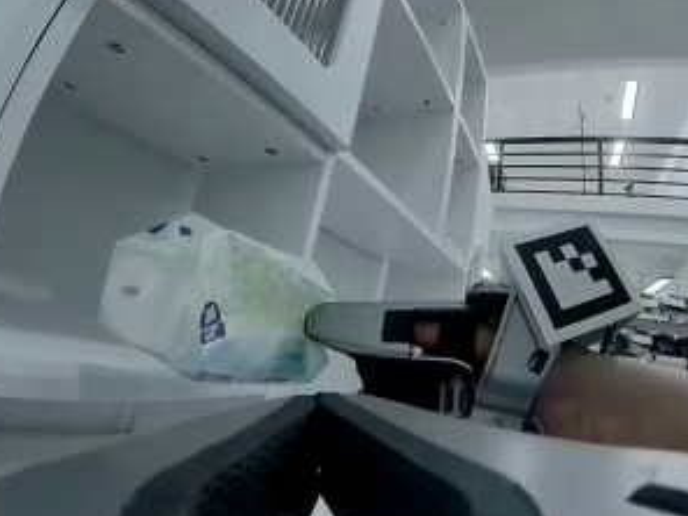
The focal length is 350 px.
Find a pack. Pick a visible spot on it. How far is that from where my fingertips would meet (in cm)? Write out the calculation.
Where the fingertips would meet: at (331, 375), depth: about 11.0 cm
Pack: at (198, 303), depth: about 18.4 cm
Ahead = object depth - fingertip depth = 18.4 - 11.0 = 7.4 cm
Right of the fingertips: about -6.7 cm
Down from the fingertips: about -0.5 cm
Distance = sqrt(ahead^2 + right^2 + down^2) = sqrt(7.4^2 + (-6.7)^2 + (-0.5)^2) = 10.0 cm
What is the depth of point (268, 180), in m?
0.413
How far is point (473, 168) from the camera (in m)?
0.965
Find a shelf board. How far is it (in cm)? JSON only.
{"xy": [49, 363], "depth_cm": 18.7}
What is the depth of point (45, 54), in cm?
16.1
